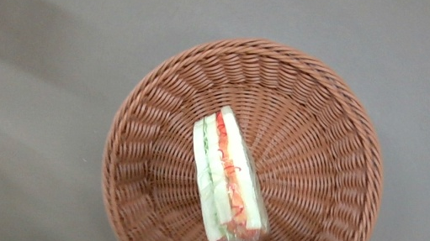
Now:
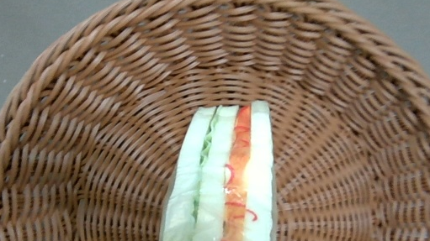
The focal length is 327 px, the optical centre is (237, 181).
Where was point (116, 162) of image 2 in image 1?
[166, 160]
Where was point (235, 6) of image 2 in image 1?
[206, 58]
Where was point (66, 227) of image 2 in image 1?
[150, 203]
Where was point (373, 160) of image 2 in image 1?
[318, 119]
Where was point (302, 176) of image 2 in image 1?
[274, 141]
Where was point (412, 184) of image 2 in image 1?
[340, 128]
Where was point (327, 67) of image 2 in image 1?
[270, 73]
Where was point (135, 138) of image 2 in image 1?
[173, 144]
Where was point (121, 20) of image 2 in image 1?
[150, 86]
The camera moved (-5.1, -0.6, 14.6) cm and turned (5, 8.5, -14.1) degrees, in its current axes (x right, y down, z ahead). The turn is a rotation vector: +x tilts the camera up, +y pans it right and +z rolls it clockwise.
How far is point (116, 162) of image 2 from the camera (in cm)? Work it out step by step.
Same point in image 1: (166, 160)
Lens distortion: small
With the camera's turn undone = (166, 160) rotated by (-5, -8.5, 14.1) degrees = (118, 165)
Parallax in y = 165 - 162 = 3 px, too small to triangulate
Estimated depth ≈ 22.4 cm
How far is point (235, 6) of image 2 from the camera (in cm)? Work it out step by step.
Same point in image 1: (206, 58)
Lens distortion: small
With the camera's turn undone = (206, 58) rotated by (-5, -8.5, 14.1) degrees = (186, 78)
Parallax in y = 78 - 6 = 72 px
Pixels from centre = 78 - 181 = -103 px
Depth = (focal length × move down - pixels from centre × move ahead) / parallax = (327 × (-0.6) - (-103) × 14.6) / 72 = (-196.2 - (-1503.8)) / 72 = 1307.6 / 72 = 18.2 cm
